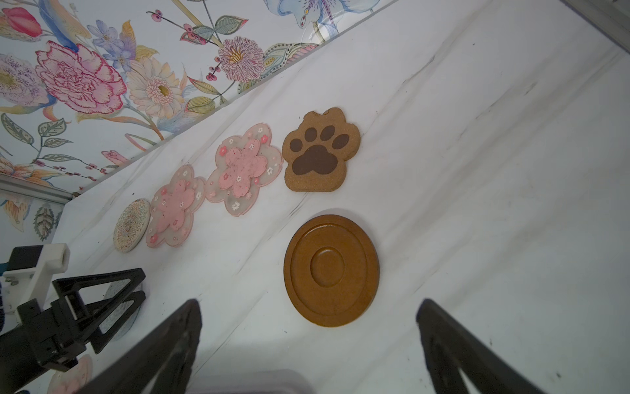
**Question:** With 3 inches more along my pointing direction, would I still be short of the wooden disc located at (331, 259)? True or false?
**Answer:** True.

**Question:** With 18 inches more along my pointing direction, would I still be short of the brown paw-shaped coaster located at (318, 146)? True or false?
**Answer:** False.

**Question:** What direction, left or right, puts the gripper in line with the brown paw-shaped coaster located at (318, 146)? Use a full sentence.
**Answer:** The brown paw-shaped coaster located at (318, 146) is positioned to the gripper's right.

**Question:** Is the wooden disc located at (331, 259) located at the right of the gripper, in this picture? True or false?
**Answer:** True.

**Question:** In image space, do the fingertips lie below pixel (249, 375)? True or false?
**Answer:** False.

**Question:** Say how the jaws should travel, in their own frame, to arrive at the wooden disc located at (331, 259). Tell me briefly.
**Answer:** Go 1.2 inches right, 3.6 inches down and 4.9 inches forward.

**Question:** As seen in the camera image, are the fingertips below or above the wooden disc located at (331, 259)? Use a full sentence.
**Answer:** In the camera image, the fingertips are below the wooden disc located at (331, 259).

